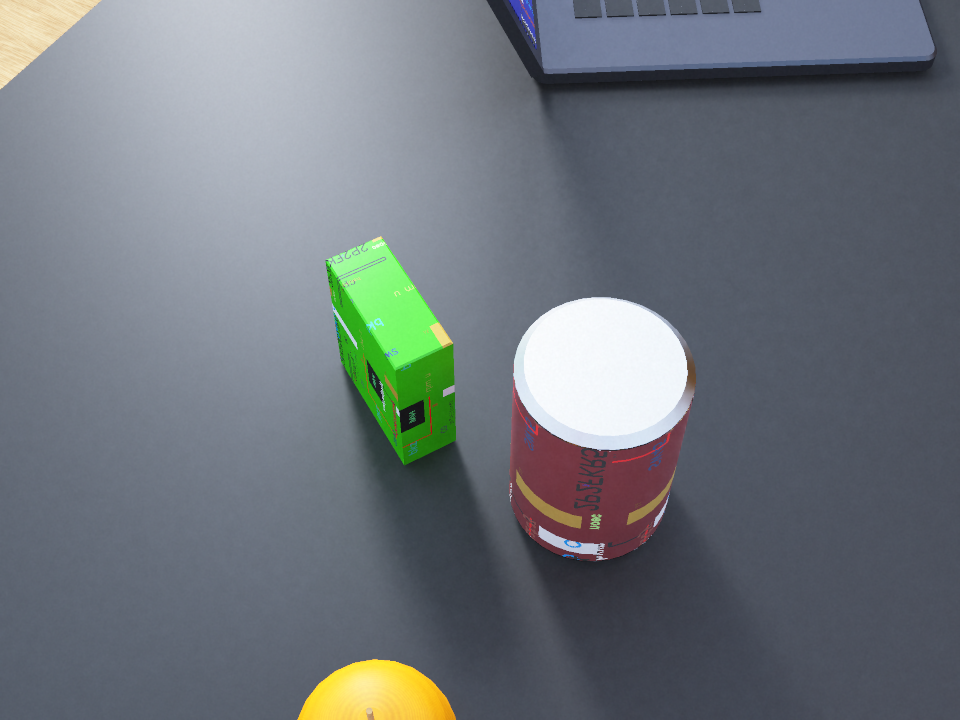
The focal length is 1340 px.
the box at pixel <393, 349> depth estimate	57.6 centimeters
closer one (pixel <828, 335>, the can at pixel <597, 426>)	the can at pixel <597, 426>
camera depth of pixel <818, 326>	68.5 centimeters
the box at pixel <393, 349> / pixel <331, 249> distance	15.4 centimeters
pixel <559, 52> to the can at pixel <597, 426> dist	32.6 centimeters
depth of pixel <538, 374>	53.8 centimeters
pixel <634, 321> depth (from camera)	55.2 centimeters
